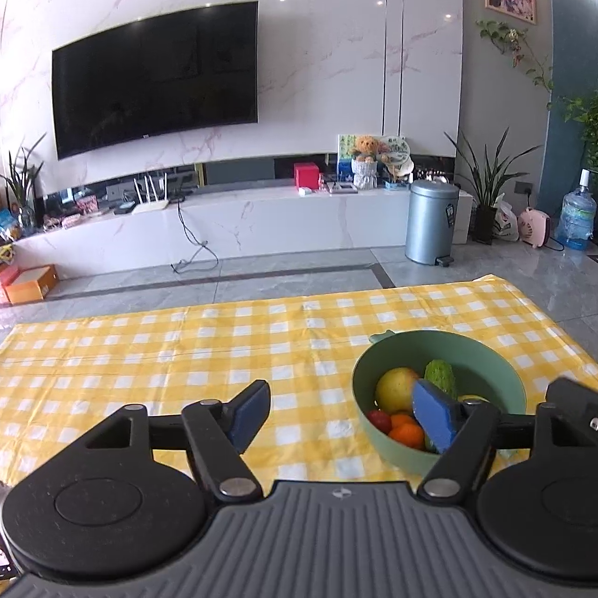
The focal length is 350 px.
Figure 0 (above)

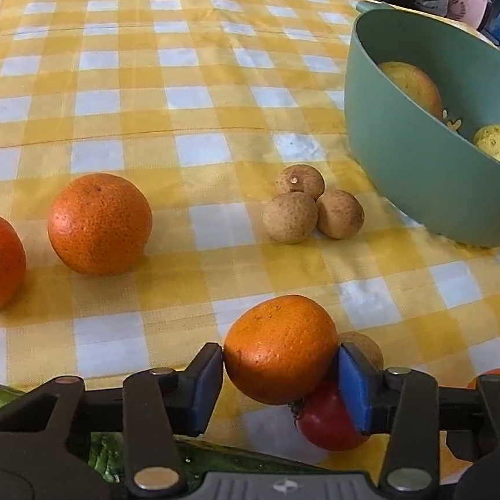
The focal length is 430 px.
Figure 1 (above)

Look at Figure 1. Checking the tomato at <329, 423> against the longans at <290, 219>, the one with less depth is the tomato.
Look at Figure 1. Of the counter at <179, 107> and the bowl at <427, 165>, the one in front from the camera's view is the bowl.
